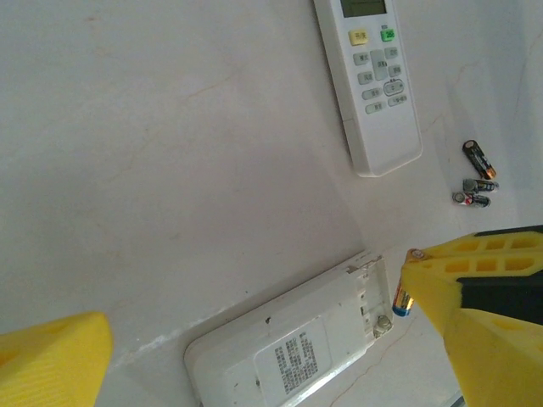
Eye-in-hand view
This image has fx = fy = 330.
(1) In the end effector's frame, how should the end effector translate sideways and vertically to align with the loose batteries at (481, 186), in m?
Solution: 0.170 to the right, then 0.034 down
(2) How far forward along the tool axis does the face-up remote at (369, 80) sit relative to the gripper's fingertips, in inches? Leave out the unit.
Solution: 5.1
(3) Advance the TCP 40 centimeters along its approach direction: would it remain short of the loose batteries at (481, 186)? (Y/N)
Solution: N
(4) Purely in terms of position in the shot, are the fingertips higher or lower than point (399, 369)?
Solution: higher
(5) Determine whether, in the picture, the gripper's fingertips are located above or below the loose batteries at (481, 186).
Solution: below
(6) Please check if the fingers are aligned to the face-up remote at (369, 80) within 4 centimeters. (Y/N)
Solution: N
